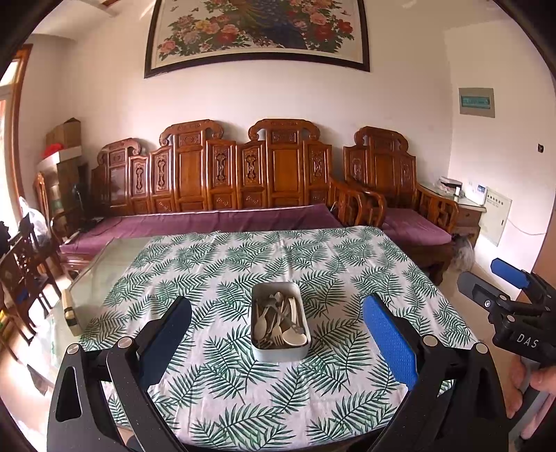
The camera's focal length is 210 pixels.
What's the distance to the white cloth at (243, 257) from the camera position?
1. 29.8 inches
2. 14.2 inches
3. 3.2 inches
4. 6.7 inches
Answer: 1.
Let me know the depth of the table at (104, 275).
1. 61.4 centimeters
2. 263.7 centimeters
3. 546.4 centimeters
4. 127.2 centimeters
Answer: 1.
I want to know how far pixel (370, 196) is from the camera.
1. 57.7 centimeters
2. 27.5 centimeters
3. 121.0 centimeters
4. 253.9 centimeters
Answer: 3.
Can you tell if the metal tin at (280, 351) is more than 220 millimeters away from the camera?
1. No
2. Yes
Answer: 2.
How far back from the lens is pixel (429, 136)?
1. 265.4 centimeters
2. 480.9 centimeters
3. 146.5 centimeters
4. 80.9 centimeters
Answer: 3.
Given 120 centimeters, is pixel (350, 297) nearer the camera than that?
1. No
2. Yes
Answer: 2.
